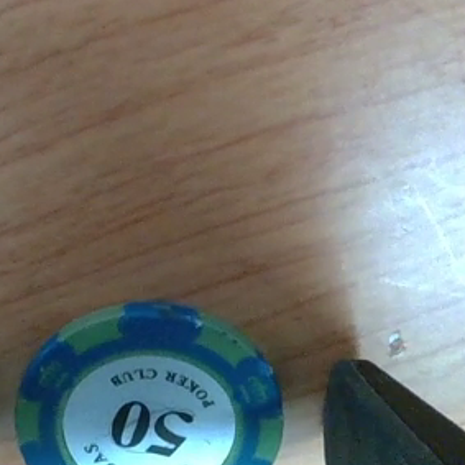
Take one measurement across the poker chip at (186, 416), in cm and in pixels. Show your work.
Physical span ≈ 3.9 cm
Edges: (17, 416), (281, 416)
Span in pixels = 281 − 17 = 264 px
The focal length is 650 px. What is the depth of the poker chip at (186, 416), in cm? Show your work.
Distance = focal length × physical span ÷ span in pixels = 650 × 3.9 ÷ 264 = 9.6 cm
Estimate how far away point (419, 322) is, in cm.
9.3
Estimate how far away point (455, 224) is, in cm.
8.8
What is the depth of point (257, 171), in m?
0.09
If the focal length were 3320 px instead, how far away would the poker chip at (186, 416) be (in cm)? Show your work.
Distance = focal length × physical span ÷ span in pixels = 3320 × 3.9 ÷ 264 = 49.0 cm
